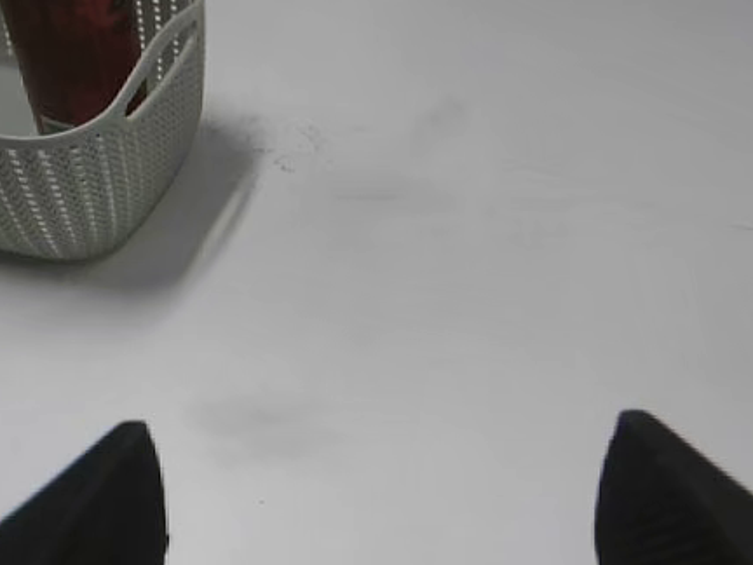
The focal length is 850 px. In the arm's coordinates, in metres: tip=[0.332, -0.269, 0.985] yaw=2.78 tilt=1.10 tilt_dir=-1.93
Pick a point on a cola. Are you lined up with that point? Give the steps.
Cola: pixel (60, 11)
Going straight down, the gripper lands: below the picture
Gap right in the picture ≈ -0.132 m
Gap up in the picture ≈ 0.270 m
Picture right, in the arm's axes = (cos(yaw), sin(yaw)) = (cos(2.78), sin(2.78)) = (-0.935, 0.354)
Picture up, in the arm's axes = (-sin(yaw), cos(yaw)) = (-0.354, -0.935)
Move = gap right × picture right + gap up × picture up = -0.132 × (-0.935, 0.354) + 0.270 × (-0.354, -0.935) = (0.028, -0.299) m
Goal = tip + move = (0.332, -0.269) + (0.028, -0.299) = (0.360, -0.568) m
Length of the move = √(0.028² + (-0.299)²) = 0.300 m
Lined up (within 0.02 m)? 0.300 ≥ 0.02, so no
